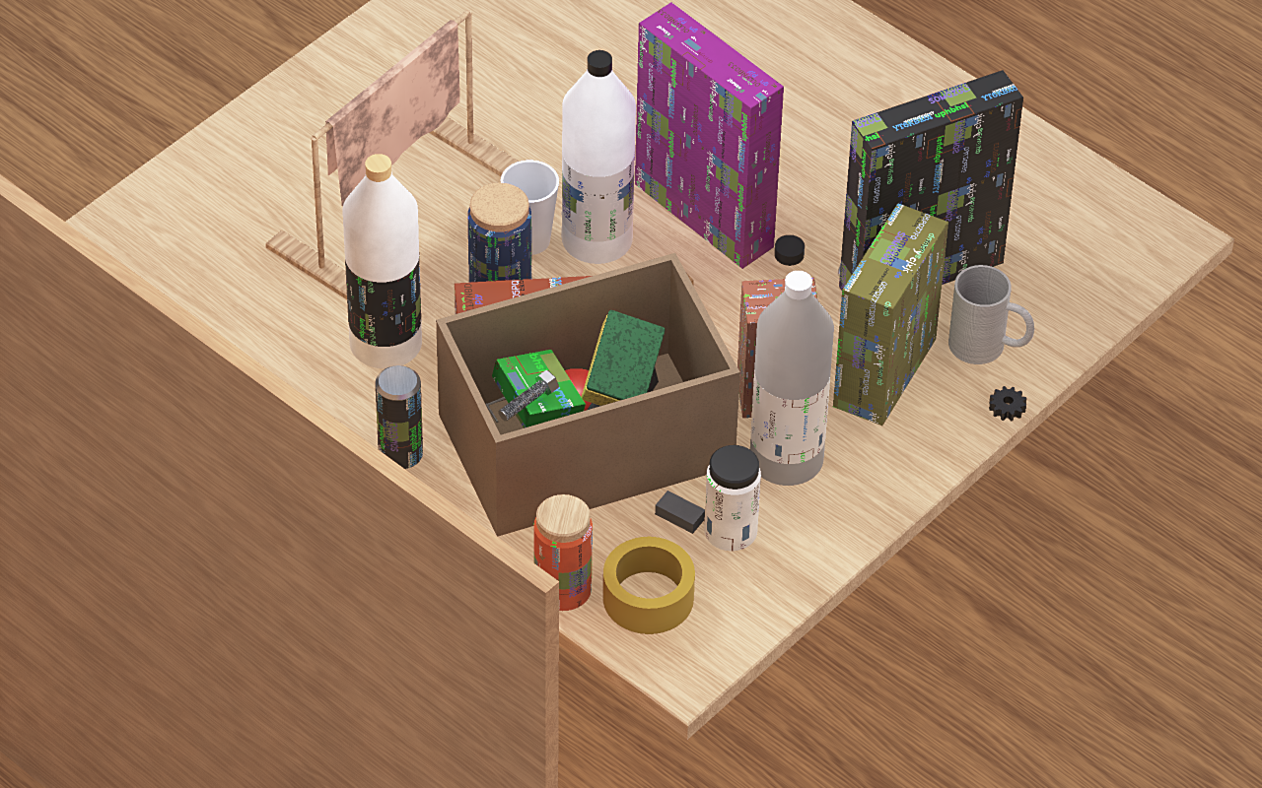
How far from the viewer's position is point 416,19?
5490 mm

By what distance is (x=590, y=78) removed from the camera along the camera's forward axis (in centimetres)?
501.6

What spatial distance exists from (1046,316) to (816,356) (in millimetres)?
458

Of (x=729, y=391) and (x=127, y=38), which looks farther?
(x=127, y=38)

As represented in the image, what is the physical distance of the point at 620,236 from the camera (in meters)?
5.192

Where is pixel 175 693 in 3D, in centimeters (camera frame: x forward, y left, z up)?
(507.3, 54.5, -36.0)

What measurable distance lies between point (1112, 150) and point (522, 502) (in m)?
1.748

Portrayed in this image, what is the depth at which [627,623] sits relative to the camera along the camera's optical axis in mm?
4835

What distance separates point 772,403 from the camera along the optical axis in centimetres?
488.4

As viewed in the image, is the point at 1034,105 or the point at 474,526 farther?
the point at 1034,105

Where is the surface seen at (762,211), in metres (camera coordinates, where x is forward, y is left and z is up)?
(5.162, -0.160, 0.223)

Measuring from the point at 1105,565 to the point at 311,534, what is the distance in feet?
5.283

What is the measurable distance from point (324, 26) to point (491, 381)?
1595mm

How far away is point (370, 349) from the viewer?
5.074m

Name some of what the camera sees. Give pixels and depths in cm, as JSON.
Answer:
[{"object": "box", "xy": [708, 134], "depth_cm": 510.3}, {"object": "bolt", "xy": [529, 395], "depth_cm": 489.2}]

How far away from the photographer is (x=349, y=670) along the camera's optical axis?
469.6cm

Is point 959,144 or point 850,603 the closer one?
point 959,144

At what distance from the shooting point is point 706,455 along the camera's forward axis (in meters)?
4.968
